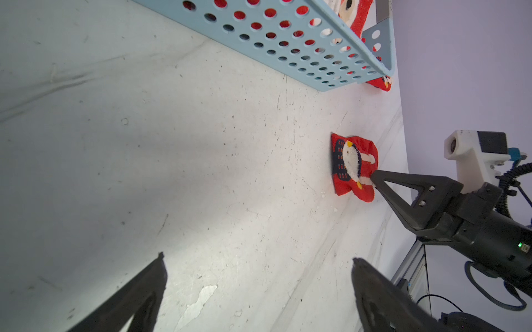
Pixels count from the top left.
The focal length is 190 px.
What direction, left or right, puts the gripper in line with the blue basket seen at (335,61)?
right
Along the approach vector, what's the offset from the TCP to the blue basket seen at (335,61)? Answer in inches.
5.7
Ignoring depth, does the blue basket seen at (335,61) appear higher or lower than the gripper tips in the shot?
higher
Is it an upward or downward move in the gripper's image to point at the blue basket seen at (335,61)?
up
